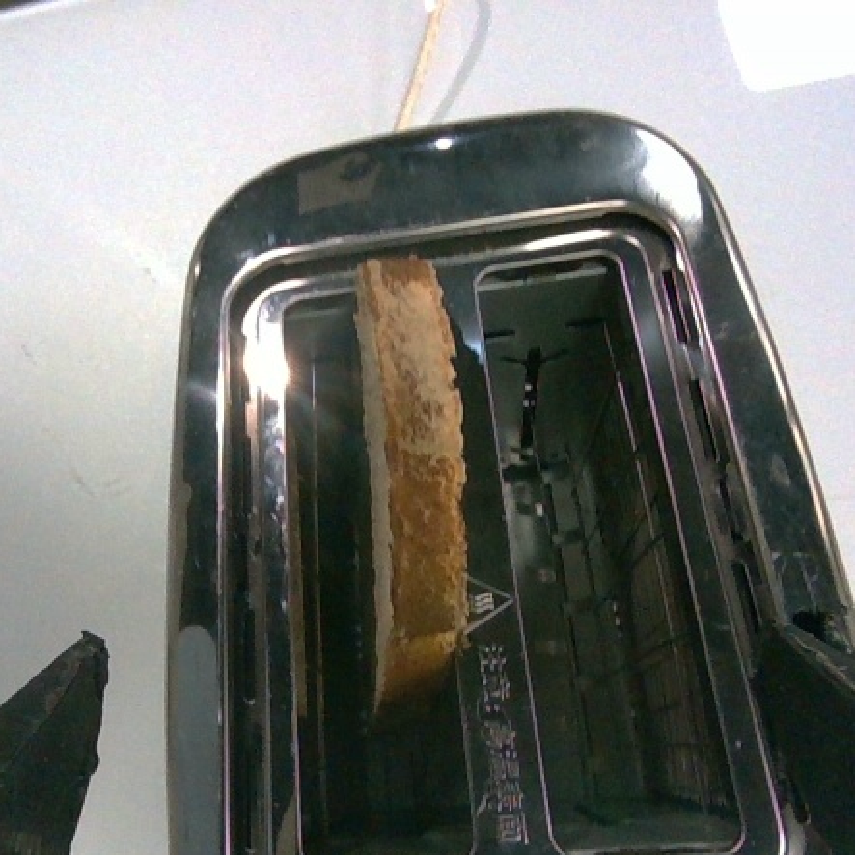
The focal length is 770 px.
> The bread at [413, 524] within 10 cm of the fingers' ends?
yes
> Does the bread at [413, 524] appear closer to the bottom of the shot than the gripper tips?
no
